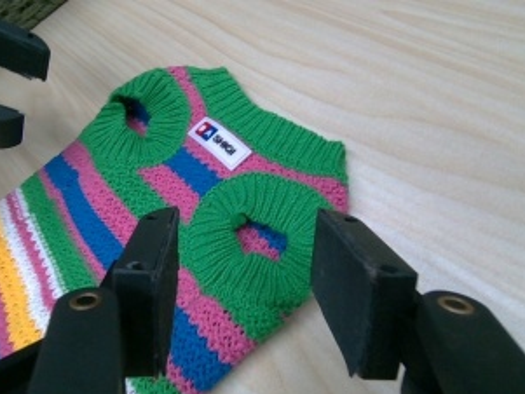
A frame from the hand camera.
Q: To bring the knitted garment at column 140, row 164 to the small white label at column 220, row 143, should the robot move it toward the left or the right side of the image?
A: right
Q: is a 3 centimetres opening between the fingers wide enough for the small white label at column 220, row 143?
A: Yep.
